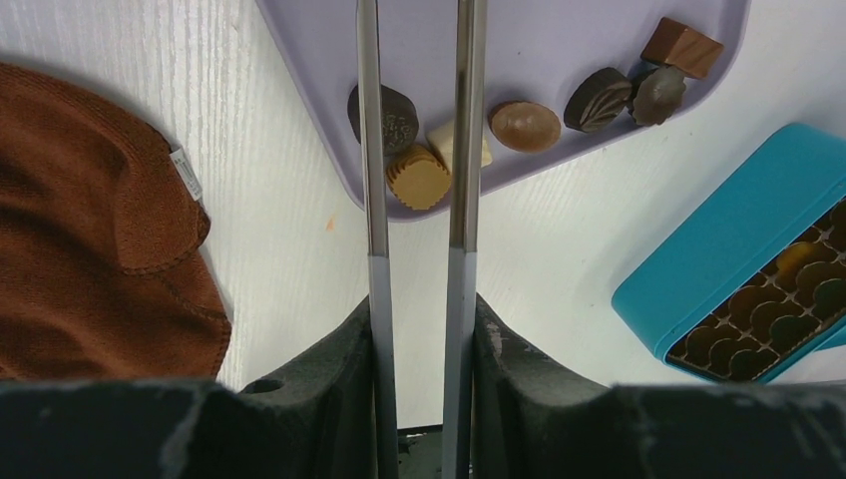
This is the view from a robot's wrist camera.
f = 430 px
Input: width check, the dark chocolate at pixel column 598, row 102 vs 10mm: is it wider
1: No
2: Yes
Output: 2
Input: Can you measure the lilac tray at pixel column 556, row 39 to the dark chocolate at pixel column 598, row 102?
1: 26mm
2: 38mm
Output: 2
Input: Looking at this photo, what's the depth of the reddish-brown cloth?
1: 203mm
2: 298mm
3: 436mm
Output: 1
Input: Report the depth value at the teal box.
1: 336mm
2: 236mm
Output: 1
